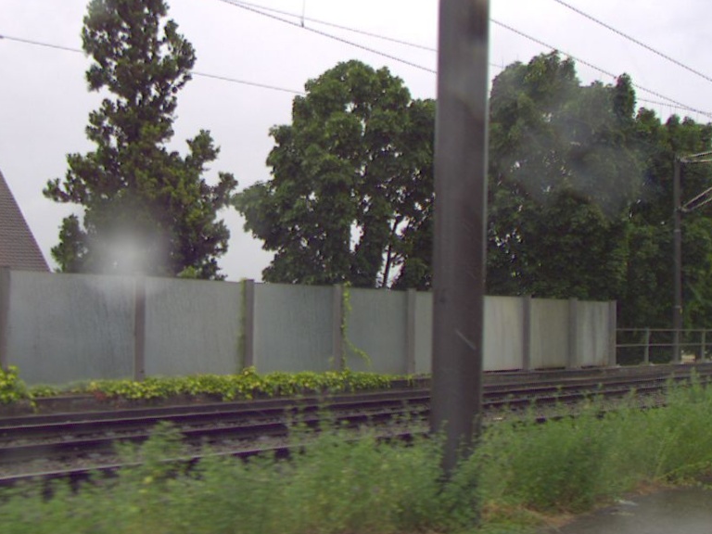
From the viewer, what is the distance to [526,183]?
29272mm

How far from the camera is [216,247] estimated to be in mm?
26099

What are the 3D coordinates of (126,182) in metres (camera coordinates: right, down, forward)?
(-6.93, -2.50, 27.35)

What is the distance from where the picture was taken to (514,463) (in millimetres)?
7038

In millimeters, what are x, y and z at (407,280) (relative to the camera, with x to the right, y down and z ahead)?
(1093, 311, 21882)

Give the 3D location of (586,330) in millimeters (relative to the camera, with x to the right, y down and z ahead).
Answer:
(6110, 1710, 27034)

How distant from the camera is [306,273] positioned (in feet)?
68.5

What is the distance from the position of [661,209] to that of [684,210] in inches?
32.0

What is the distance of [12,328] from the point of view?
12.6m

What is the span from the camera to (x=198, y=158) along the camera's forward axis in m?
27.3

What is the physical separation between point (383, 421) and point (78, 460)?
4.08 meters

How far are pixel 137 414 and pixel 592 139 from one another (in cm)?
1862

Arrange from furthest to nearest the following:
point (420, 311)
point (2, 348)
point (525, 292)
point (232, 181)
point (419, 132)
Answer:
point (525, 292) → point (232, 181) → point (419, 132) → point (420, 311) → point (2, 348)

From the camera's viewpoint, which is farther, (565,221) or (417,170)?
(565,221)

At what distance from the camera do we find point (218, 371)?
15.8 metres

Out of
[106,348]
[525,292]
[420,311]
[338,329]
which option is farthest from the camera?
[525,292]

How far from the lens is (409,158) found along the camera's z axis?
21.3 meters

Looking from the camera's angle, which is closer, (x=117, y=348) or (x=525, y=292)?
(x=117, y=348)

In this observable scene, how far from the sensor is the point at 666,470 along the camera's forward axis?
850 centimetres

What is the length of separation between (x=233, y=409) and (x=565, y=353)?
43.5 feet

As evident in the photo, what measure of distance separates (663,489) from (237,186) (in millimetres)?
20432

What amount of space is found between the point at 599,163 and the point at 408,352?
10515 mm
